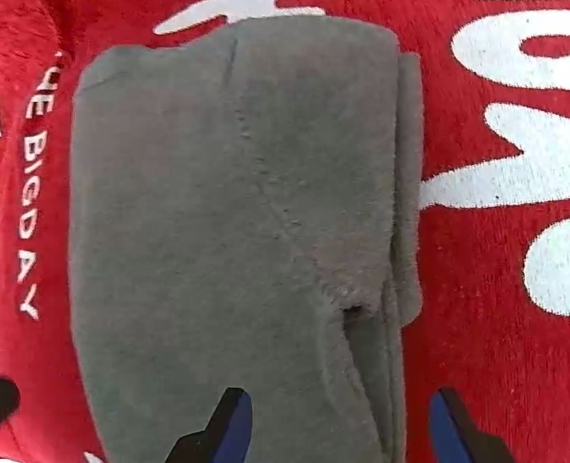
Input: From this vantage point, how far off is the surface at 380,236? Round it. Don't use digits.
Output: Nineteen centimetres
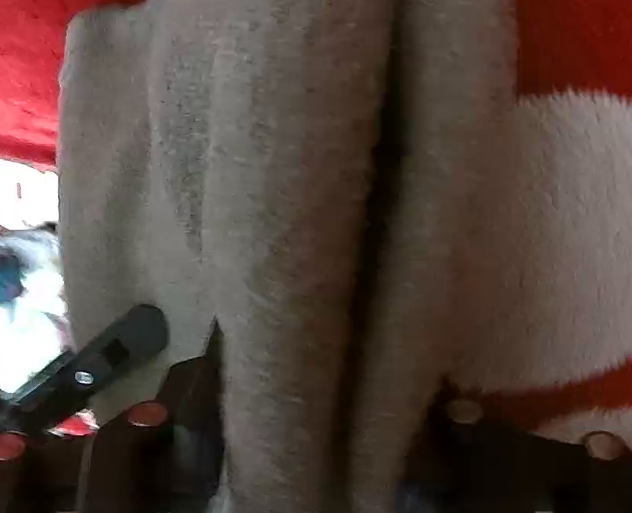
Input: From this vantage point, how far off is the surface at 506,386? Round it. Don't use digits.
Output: Eleven centimetres
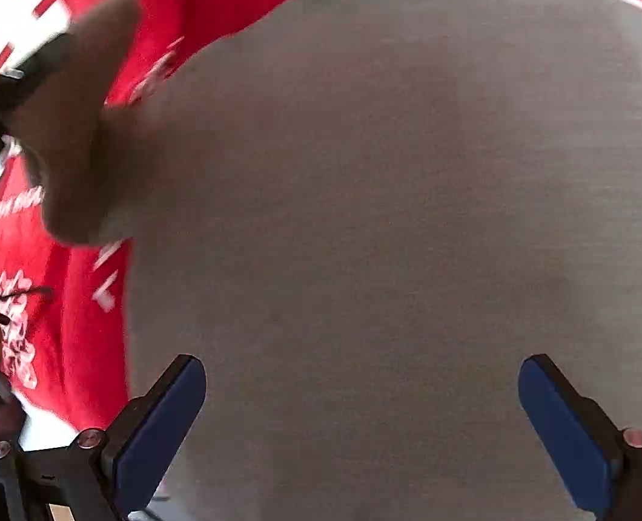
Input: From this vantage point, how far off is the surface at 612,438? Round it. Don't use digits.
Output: Six centimetres
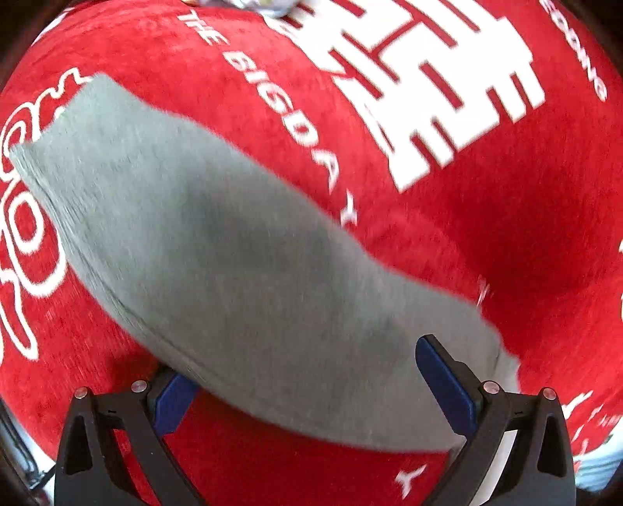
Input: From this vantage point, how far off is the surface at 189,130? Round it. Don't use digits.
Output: Ten centimetres
